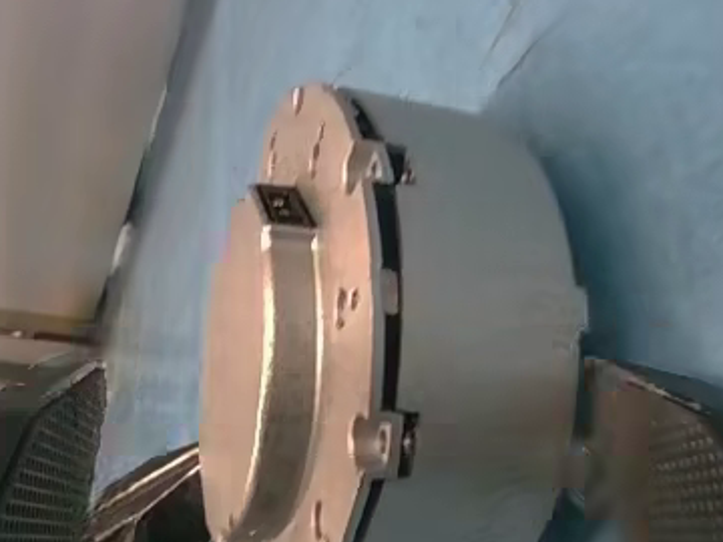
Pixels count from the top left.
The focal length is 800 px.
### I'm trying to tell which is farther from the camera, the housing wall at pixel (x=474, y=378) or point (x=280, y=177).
Point (x=280, y=177)

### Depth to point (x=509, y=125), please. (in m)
0.166 m

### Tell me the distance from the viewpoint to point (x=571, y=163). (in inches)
5.6 in

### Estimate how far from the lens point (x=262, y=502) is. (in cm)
11.4 cm

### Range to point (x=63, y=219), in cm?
85.3 cm

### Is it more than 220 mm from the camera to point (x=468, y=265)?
No

